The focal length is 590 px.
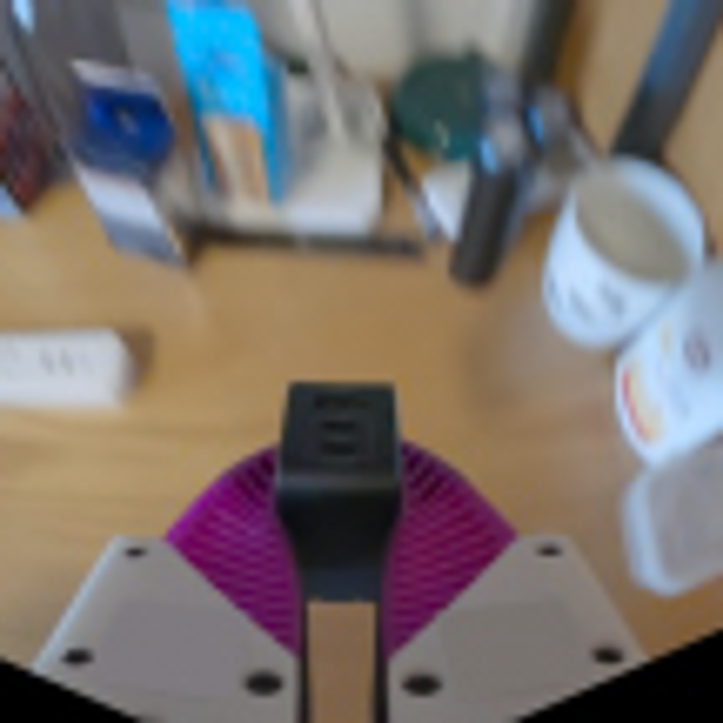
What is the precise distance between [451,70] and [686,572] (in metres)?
0.425

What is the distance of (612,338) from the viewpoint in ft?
1.203

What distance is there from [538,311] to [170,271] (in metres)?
0.265

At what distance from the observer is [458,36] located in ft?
1.622

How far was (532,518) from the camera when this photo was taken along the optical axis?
345 mm

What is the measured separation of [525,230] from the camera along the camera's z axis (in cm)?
42.8

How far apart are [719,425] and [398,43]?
0.437 meters

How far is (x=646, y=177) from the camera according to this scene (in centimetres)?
34.1

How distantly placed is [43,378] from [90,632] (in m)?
0.310

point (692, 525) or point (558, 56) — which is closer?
point (692, 525)

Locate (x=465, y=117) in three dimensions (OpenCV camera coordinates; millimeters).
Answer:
(84, -188, 428)

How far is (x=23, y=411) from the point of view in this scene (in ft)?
1.178

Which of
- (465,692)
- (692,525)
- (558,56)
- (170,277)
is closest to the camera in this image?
(465,692)

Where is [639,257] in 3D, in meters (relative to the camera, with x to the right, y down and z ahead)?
(0.167, -0.054, 0.319)

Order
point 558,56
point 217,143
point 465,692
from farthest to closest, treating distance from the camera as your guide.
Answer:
point 558,56, point 217,143, point 465,692

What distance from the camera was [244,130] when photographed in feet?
1.093

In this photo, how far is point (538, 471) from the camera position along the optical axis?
1.172 feet

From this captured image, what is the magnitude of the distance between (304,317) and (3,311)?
0.233 metres

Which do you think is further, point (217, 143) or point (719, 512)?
point (217, 143)

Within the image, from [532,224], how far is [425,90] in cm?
14.1

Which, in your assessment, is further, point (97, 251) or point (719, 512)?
point (97, 251)

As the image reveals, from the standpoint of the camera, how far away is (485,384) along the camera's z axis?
1.245 ft

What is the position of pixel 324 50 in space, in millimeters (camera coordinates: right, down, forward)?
(-22, -195, 333)
